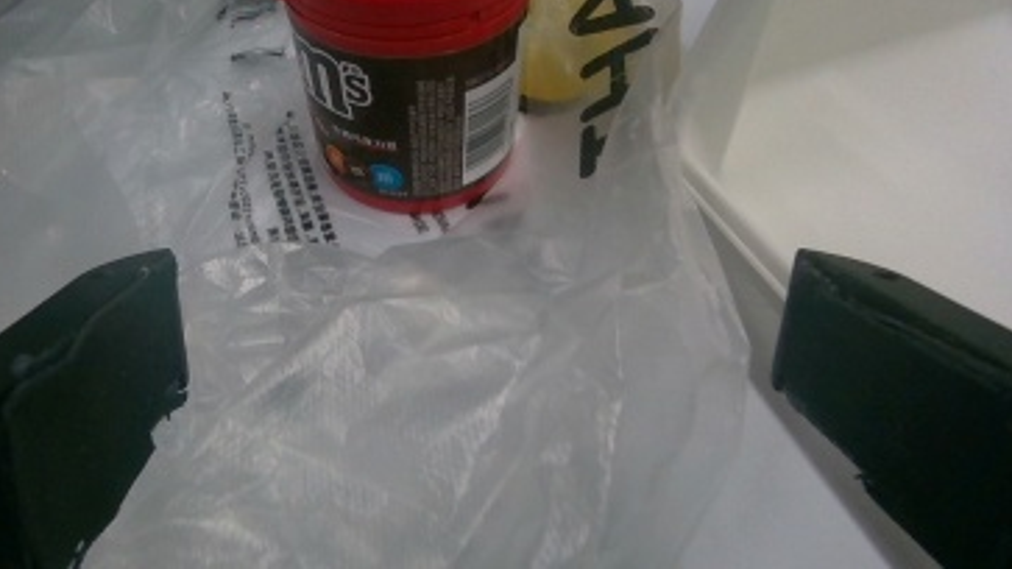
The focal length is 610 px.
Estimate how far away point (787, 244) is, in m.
0.172
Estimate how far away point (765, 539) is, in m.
0.127
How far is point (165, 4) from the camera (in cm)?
19.9
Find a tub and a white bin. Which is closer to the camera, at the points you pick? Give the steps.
Tub: pixel (408, 48), depth ≈ 13.8 cm
White bin: pixel (893, 96), depth ≈ 20.9 cm
Depths: 13.8 < 20.9
Answer: tub
